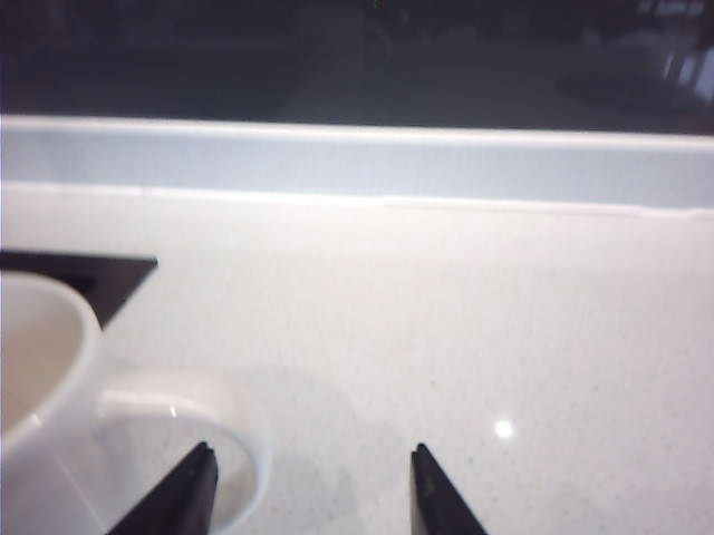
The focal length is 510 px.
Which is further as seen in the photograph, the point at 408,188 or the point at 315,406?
the point at 408,188

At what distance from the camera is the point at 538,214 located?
384mm

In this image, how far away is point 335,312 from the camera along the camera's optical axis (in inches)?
10.99

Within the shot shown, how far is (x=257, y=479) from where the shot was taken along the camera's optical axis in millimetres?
189

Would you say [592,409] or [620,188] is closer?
[592,409]

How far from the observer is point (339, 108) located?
39.4 centimetres

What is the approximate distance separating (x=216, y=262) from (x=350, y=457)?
17.3 centimetres

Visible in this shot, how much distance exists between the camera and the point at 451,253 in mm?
334

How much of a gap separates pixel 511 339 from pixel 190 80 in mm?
308

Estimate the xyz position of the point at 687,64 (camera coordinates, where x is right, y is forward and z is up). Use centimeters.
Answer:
(22.6, 35.4, 14.1)

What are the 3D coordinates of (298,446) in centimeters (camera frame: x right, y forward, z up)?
(-2.6, 20.3, -7.2)

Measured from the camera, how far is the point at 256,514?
0.586 feet

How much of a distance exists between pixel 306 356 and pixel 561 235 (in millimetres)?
208

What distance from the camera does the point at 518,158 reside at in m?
0.38

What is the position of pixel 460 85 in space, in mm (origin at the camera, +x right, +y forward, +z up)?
(72, 377, 134)

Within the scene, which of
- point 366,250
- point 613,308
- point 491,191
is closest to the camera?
point 613,308

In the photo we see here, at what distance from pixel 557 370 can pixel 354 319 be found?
10.4cm

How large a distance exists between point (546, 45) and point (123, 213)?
33.2 cm

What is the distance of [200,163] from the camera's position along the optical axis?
0.40 metres

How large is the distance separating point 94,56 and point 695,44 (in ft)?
1.43

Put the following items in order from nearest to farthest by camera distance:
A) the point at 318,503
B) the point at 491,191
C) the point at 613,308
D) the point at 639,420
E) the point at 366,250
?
1. the point at 318,503
2. the point at 639,420
3. the point at 613,308
4. the point at 366,250
5. the point at 491,191

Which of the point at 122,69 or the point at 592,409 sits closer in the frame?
the point at 592,409

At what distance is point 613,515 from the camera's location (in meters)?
0.18
